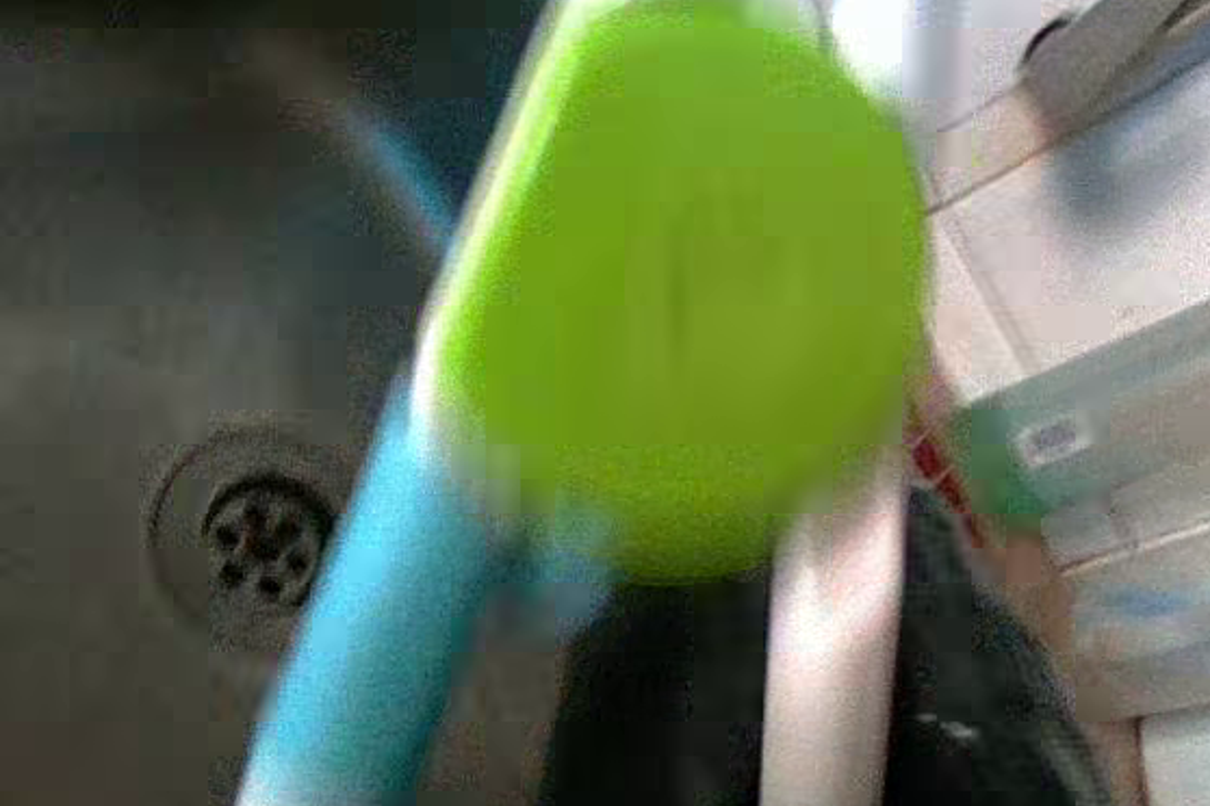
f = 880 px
If you stood in front of the camera looking at it, would the sink basin at (233, 187) be on your right?
A. yes
B. no
A
To move the sink drain at (248, 505) away from the middle of the image, do I slide it right or left?
A. left
B. right
A
